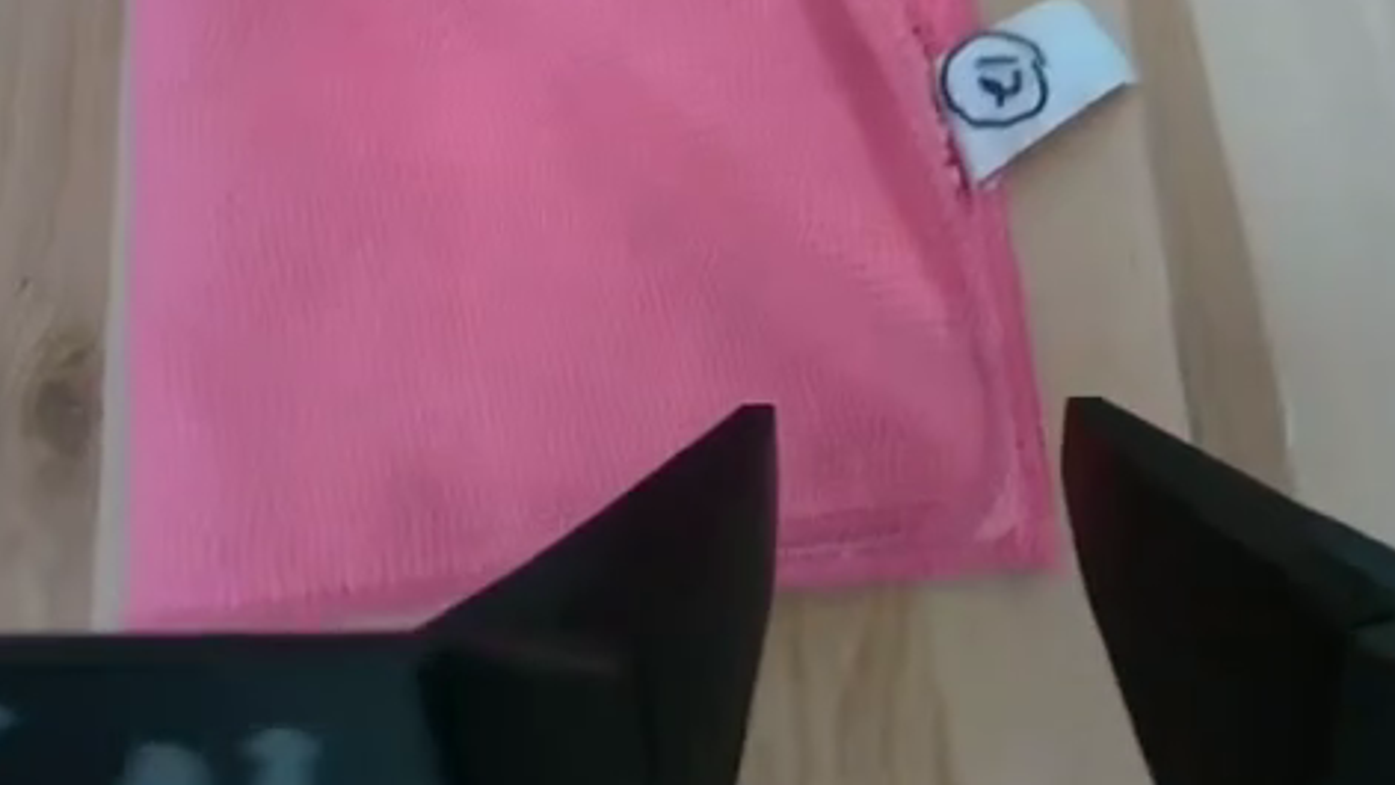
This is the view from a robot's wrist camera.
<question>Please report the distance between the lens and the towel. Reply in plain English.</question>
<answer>Roughly 15.8 centimeters from the viewpoint.</answer>
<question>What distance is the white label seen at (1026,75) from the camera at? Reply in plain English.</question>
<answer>Depth: 15.5 centimeters.</answer>
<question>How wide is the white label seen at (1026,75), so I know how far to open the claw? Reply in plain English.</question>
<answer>About 1.9 centimeters, judging by the image.</answer>
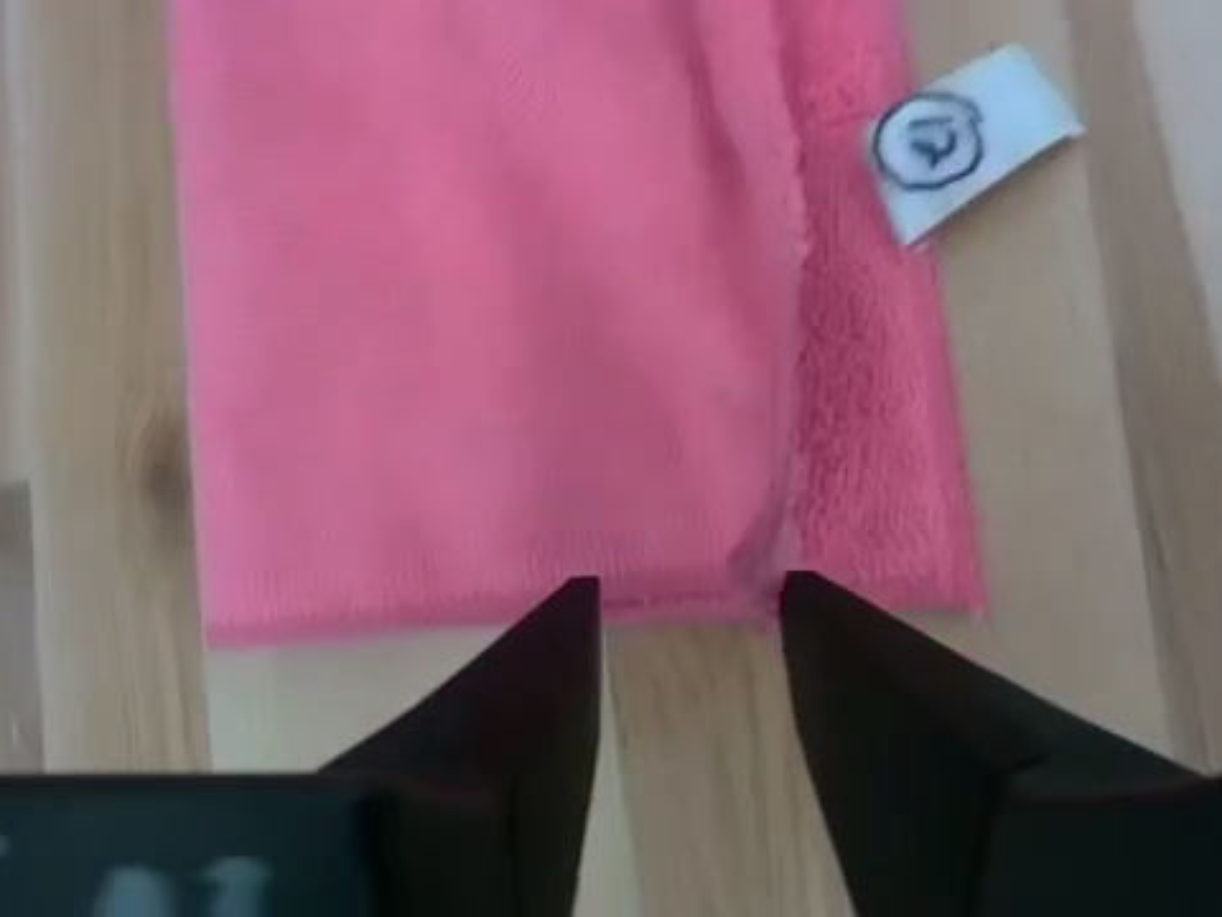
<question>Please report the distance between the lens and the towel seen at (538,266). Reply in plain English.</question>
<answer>Roughly 15.0 centimeters from the viewpoint.</answer>
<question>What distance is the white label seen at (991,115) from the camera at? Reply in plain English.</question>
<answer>Depth: 13.3 centimeters.</answer>
